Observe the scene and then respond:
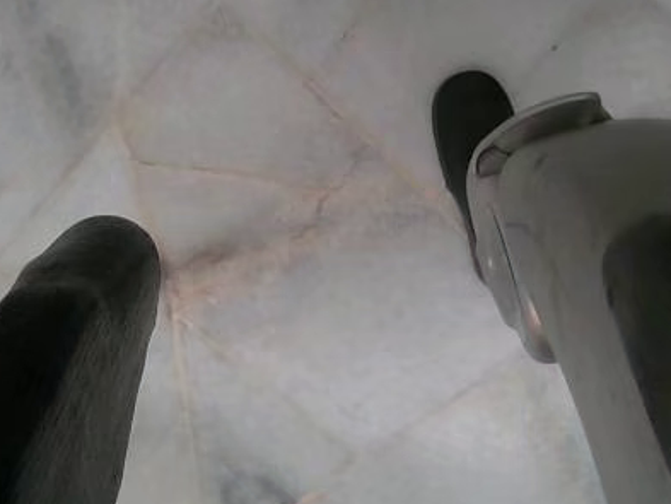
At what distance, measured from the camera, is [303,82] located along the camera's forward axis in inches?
21.99

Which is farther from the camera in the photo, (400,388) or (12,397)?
(400,388)

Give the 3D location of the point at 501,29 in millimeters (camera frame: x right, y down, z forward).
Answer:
(129, -173, 536)

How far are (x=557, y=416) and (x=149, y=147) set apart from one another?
41.5 cm

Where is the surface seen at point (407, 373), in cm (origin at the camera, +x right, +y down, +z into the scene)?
(6.2, 10.4, 60.9)

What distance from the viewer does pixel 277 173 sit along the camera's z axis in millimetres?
578

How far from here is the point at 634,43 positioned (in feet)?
1.74

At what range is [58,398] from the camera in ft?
0.22

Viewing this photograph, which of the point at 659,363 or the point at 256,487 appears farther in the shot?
the point at 256,487

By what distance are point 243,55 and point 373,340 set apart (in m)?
0.26

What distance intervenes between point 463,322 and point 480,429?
9.9cm

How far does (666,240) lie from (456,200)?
1.579ft

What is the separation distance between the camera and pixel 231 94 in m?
0.56

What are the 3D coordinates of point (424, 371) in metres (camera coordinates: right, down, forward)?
(0.076, 0.102, 0.607)

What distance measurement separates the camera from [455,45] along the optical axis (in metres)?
0.54

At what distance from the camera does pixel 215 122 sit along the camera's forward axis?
57.1 cm

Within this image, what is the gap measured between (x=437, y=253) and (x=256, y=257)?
0.15 meters

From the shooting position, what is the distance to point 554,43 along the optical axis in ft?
1.75

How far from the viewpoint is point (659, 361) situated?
88 mm

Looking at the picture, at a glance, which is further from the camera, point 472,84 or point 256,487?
point 256,487

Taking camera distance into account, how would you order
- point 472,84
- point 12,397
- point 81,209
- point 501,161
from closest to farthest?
point 12,397 < point 501,161 < point 472,84 < point 81,209

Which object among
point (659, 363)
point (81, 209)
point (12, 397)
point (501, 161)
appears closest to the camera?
point (12, 397)

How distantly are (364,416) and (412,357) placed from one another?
0.07 meters
